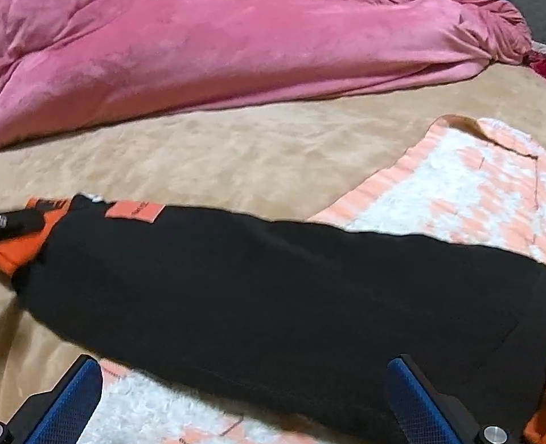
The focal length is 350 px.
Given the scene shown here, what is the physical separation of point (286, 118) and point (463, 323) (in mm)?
308

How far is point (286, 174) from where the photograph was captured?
0.304 metres

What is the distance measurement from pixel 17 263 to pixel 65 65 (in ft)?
0.924

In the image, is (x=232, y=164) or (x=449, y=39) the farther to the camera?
(x=449, y=39)

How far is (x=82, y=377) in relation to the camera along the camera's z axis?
8.7 cm

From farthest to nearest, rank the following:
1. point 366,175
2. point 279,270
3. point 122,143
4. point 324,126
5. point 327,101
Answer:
point 327,101 → point 324,126 → point 122,143 → point 366,175 → point 279,270

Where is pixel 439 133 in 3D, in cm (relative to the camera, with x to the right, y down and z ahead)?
(21.3, -11.7, 40.4)

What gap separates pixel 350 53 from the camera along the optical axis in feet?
1.547

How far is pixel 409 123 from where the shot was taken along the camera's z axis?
0.426 meters

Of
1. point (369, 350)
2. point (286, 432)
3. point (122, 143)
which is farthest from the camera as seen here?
point (122, 143)

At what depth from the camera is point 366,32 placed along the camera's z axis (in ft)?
1.620

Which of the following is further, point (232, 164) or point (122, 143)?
point (122, 143)

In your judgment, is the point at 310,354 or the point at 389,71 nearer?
the point at 310,354

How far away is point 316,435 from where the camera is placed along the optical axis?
14.0 centimetres

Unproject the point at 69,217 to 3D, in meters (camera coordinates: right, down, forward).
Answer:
(-0.146, -0.007, 0.224)

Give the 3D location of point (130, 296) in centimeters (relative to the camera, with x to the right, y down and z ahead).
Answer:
(-8.0, 4.1, 18.2)

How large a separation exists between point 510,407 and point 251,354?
0.467 feet

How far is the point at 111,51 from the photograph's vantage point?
35.6 cm

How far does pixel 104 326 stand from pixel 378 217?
0.206m

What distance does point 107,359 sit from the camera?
0.531 feet

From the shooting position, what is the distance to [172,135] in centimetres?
36.6

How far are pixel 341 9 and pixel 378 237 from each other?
1.531ft

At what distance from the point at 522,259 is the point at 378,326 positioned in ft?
0.448
